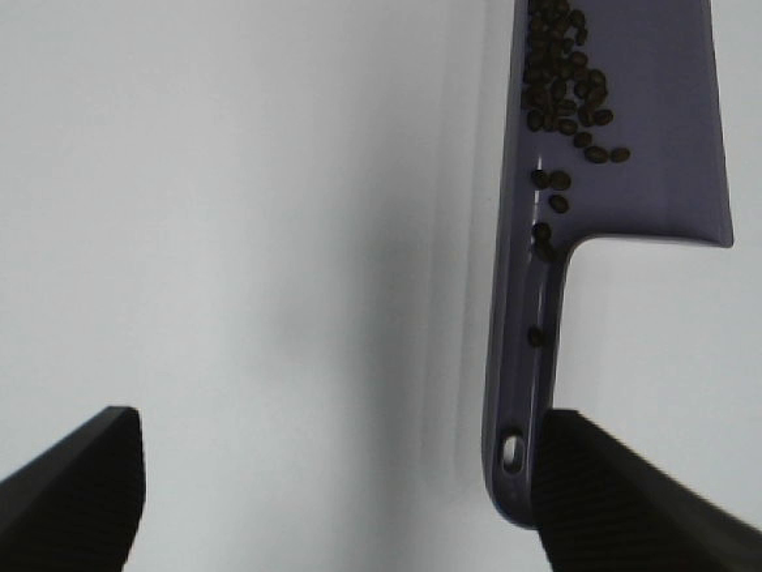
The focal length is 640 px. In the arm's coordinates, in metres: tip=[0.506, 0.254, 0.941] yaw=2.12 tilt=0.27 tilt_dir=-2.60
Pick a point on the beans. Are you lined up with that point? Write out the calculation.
Beans: at (565, 79)
Where the gripper would land: (333, 308)
Error right in the picture ~ 0.116 m
Error up in the picture ~ 0.117 m
Picture right, in the arm's axes = (cos(yaw), sin(yaw)) = (cos(2.12), sin(2.12)) = (-0.522, 0.853)
Picture up, in the arm's axes = (-sin(yaw), cos(yaw)) = (-0.853, -0.522)
Move = error right * picture right + error up * picture up = 0.116 * (-0.522, 0.853) + 0.117 * (-0.853, -0.522) = (-0.160, 0.038) m
New position = tip + move = (0.506, 0.254) + (-0.160, 0.038) = (0.346, 0.292) m
Length of the move = sqrt((-0.160)**2 + 0.038**2) = 0.164 m
Lined up (within 0.02 m)? 0.164 >= 0.02, so no
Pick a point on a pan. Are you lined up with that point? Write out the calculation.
Pan: at (664, 145)
Where the gripper would land: (333, 308)
Error right in the picture ~ 0.167 m
Error up in the picture ~ 0.085 m
Picture right, in the arm's axes = (cos(yaw), sin(yaw)) = (cos(2.12), sin(2.12)) = (-0.522, 0.853)
Picture up, in the arm's axes = (-sin(yaw), cos(yaw)) = (-0.853, -0.522)
Move = error right * picture right + error up * picture up = 0.167 * (-0.522, 0.853) + 0.085 * (-0.853, -0.522) = (-0.160, 0.098) m
New position = tip + move = (0.506, 0.254) + (-0.160, 0.098) = (0.346, 0.352) m
Length of the move = sqrt((-0.160)**2 + 0.098**2) = 0.188 m
Lined up (within 0.02 m)? 0.188 >= 0.02, so no
